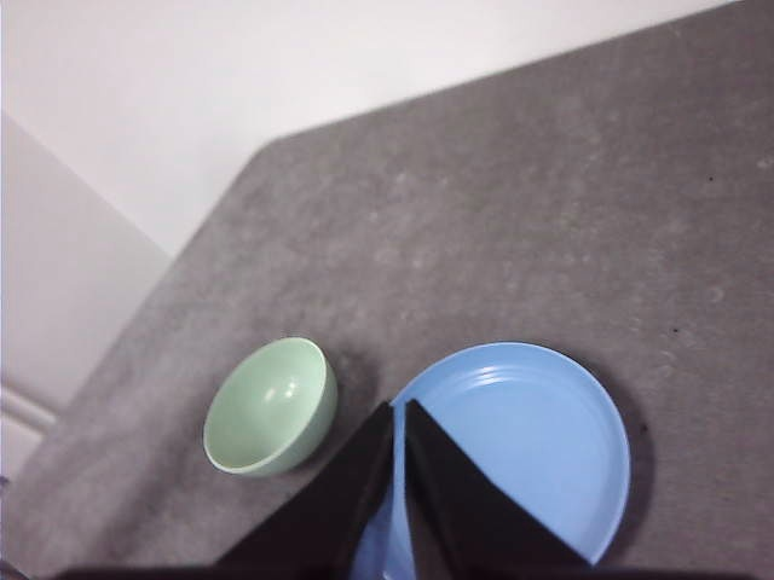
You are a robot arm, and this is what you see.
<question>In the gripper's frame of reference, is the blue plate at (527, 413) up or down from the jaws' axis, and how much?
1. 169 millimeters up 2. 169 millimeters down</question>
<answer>2</answer>
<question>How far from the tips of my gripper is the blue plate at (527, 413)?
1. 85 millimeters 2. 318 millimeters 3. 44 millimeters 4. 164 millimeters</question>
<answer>2</answer>
